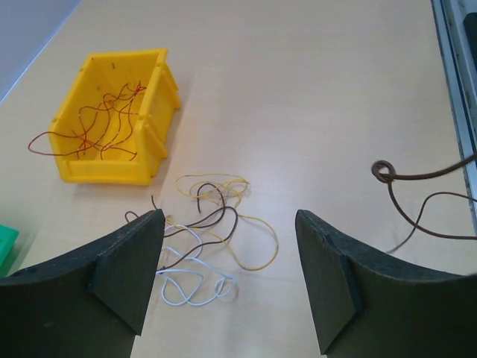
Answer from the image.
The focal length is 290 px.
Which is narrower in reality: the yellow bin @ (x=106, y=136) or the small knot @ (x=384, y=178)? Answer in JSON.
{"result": "small knot"}
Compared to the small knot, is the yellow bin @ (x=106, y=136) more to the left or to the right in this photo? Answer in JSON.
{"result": "left"}
